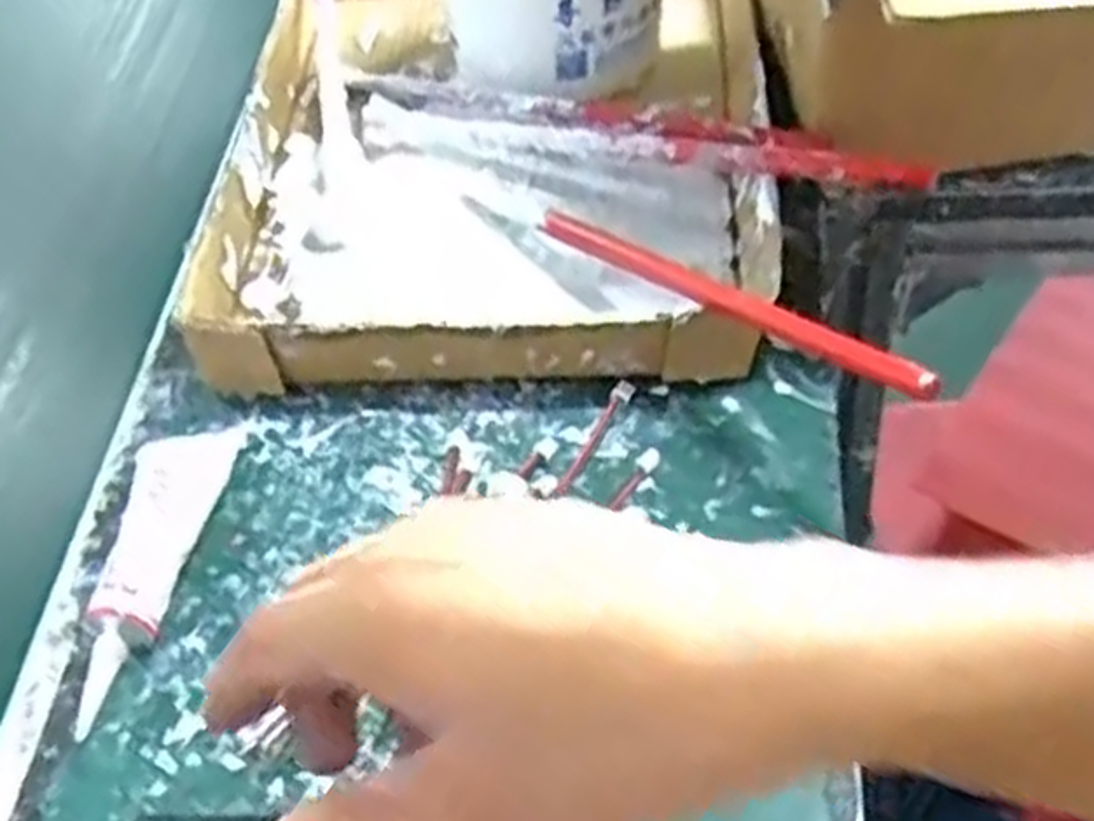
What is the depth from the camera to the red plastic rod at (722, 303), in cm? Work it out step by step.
Edge pixels: (541, 222), (938, 391)
Real size across the line of sight ≈ 15.8 cm
Size in the image = sqrt((938 - 541)^2 + (391 - 222)^2) = 431 px
Focal length ≈ 1240 px
Distance from the camera = focal length * real size / size in the image = 1240 * 15.8 / 431 = 45.5 cm
